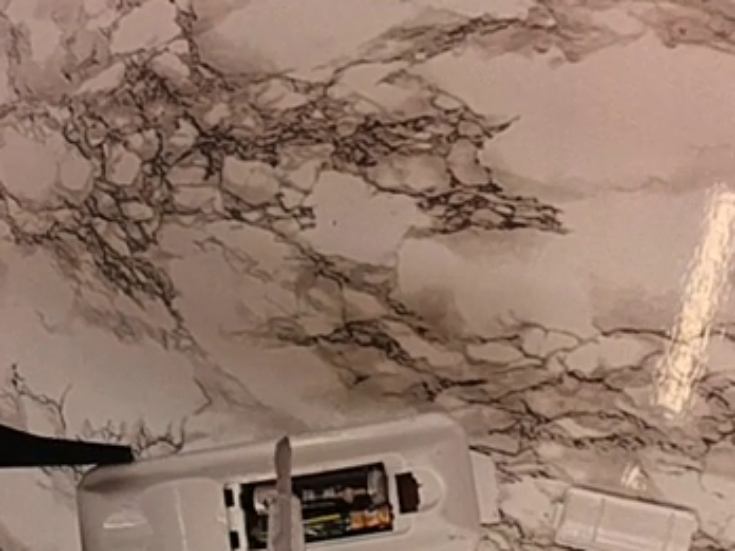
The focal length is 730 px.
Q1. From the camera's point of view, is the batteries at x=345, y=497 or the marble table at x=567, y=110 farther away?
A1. Probably the marble table.

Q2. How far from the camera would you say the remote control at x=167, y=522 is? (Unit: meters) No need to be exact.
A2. About 0.21 m.

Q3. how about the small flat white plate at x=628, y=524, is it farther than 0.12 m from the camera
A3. Yes.

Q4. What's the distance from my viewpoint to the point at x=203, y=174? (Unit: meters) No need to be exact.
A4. Somewhere near 0.39 m.

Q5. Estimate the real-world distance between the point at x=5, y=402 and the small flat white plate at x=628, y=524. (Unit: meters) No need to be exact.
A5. approx 0.37 m

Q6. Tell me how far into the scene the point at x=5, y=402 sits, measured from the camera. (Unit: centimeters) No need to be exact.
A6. Looks like 42 cm.

